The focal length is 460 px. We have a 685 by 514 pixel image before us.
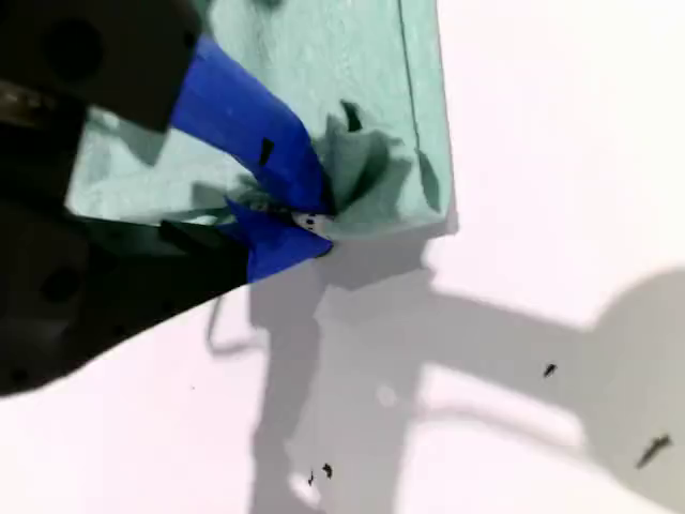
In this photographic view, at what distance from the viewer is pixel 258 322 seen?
0.125 m

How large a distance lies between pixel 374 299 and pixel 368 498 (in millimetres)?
55

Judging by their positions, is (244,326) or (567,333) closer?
(567,333)

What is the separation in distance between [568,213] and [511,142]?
1.6cm

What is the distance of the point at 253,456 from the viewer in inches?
5.43

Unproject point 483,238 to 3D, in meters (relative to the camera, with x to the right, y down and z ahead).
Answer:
(0.021, -0.002, 0.085)

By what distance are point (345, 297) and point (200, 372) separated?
0.070 meters

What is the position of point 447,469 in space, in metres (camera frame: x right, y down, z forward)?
(0.017, 0.051, 0.098)

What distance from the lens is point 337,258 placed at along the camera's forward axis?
0.105 m

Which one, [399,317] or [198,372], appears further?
[198,372]

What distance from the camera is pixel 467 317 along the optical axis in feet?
0.291

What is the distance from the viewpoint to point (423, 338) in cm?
9.5

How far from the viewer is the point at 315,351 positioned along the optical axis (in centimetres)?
11.4

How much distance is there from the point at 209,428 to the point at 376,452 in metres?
0.067

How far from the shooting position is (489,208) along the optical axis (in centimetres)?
8.3

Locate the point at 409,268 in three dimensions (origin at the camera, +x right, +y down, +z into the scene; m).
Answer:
(0.009, 0.005, 0.094)

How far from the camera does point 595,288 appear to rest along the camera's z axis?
0.251ft

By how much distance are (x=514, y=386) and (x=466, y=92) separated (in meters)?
0.060

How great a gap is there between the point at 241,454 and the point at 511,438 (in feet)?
0.290

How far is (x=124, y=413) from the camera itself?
185 millimetres

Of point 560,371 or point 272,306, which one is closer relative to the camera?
point 560,371
